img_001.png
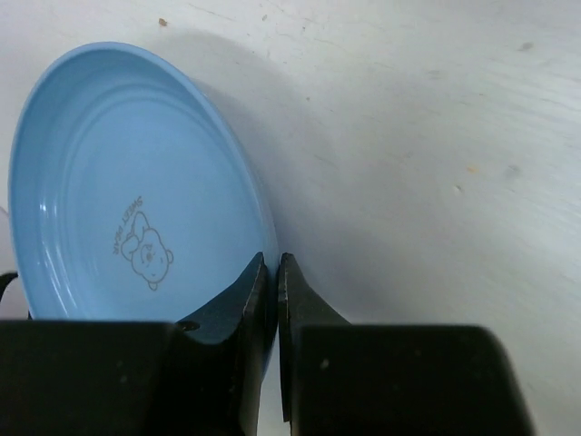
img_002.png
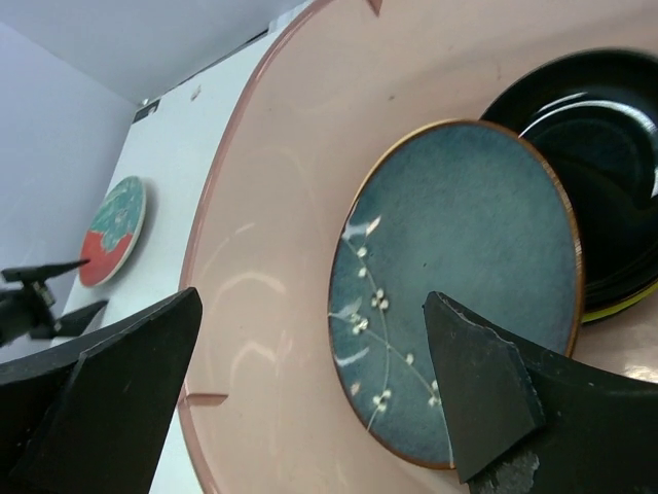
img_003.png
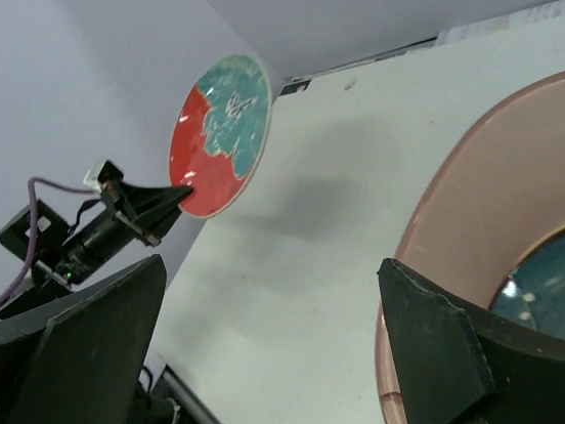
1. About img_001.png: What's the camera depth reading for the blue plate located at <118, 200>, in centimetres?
21.0 cm
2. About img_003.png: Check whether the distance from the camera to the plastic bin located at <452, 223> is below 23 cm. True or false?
false
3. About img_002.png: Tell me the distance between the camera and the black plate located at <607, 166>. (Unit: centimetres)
24.0 cm
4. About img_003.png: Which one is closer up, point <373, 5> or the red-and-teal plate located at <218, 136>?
the red-and-teal plate located at <218, 136>
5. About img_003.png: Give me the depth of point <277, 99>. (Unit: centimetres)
103.0 cm
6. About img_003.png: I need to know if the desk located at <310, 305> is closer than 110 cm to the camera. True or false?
true
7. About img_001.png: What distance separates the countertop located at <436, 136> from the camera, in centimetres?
14.8 cm
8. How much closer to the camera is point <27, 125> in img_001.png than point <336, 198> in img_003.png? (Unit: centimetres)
45.3 cm
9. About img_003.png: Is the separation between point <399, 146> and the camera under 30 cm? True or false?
false
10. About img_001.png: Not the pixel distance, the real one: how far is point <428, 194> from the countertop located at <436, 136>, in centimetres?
2.4 cm
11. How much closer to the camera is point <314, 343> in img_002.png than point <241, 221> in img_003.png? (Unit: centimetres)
46.2 cm
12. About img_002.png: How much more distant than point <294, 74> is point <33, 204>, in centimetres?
49.7 cm
